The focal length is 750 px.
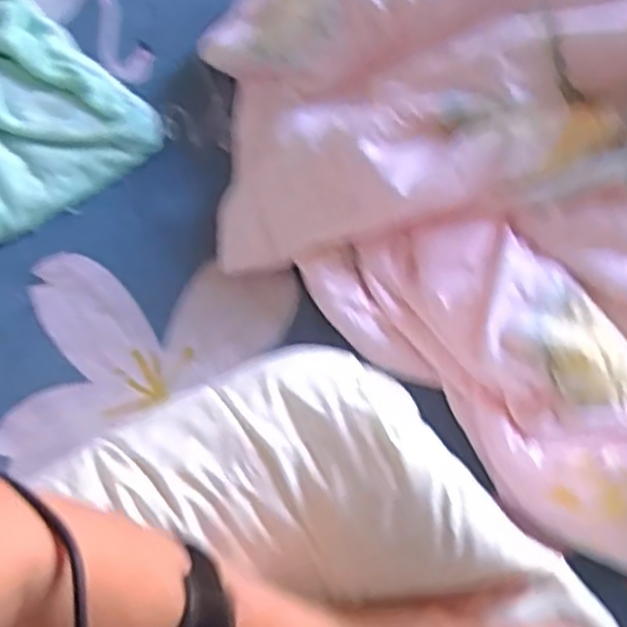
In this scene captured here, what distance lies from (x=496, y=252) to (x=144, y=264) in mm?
318

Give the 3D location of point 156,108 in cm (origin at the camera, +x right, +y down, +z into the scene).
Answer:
(-15.6, -20.0, 76.9)

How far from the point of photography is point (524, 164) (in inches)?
24.16

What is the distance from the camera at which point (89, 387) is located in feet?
2.098

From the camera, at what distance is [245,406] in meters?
0.465

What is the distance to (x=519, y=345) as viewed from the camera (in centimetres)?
56.2

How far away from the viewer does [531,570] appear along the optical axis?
1.404 feet

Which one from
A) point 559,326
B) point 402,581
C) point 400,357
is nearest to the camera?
point 402,581

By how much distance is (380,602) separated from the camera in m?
0.432

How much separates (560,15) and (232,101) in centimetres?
30.7

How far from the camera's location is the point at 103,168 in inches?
28.33

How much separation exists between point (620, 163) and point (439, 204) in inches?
5.47

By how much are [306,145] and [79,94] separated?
22.5 centimetres

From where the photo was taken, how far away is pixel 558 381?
0.542 meters

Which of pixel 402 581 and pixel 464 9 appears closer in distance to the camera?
pixel 402 581

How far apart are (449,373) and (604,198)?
182 millimetres

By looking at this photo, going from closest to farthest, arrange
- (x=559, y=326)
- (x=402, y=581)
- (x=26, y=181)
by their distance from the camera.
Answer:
(x=402, y=581) → (x=559, y=326) → (x=26, y=181)

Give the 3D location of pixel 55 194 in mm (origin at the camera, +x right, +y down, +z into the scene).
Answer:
(-240, -108, 708)

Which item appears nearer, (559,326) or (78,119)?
(559,326)

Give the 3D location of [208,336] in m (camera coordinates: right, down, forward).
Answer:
(-0.092, 0.022, 0.659)

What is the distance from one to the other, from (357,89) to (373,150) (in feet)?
0.301

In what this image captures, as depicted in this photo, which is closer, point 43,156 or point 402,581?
point 402,581

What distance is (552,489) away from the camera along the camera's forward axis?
517 mm
